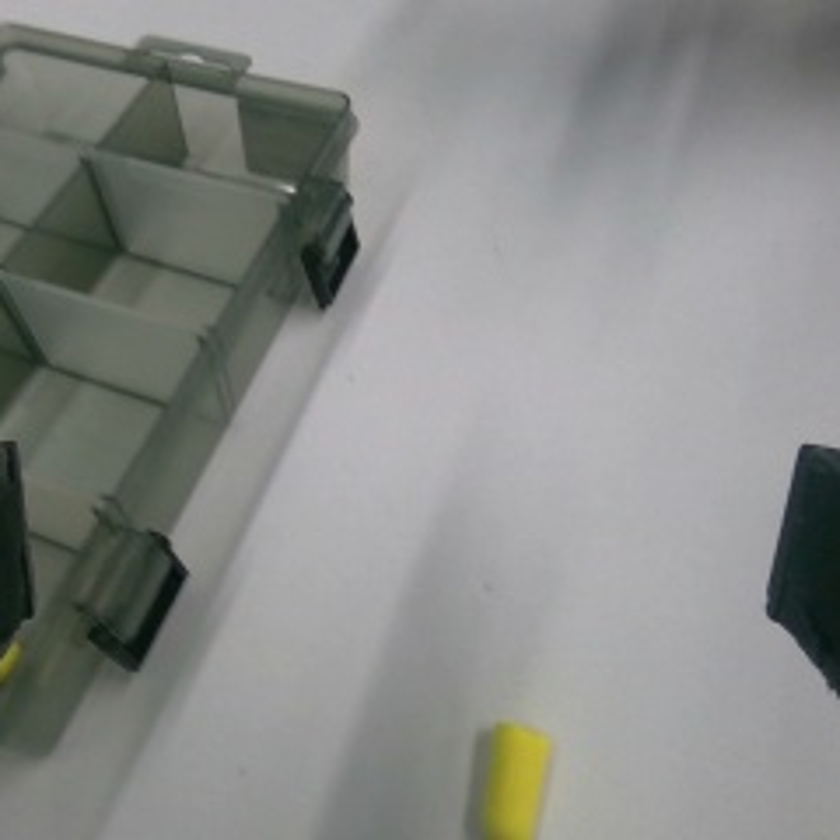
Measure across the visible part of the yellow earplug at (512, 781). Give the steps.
Physical size ≈ 1.2 cm
Edges: (489, 779), (545, 786)
Size in the image = √((545 - 489)² + (786 - 779)²) = 56 px
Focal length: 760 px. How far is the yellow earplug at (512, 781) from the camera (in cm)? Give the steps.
Depth = focal length · physical size / size in the image = 760 · 1.2 / 56 = 16.3 cm
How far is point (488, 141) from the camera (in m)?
0.280
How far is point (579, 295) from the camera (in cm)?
24.2
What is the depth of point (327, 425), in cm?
22.0
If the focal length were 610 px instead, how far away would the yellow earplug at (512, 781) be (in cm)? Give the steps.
Depth = focal length · physical size / size in the image = 610 · 1.2 / 56 = 13.1 cm
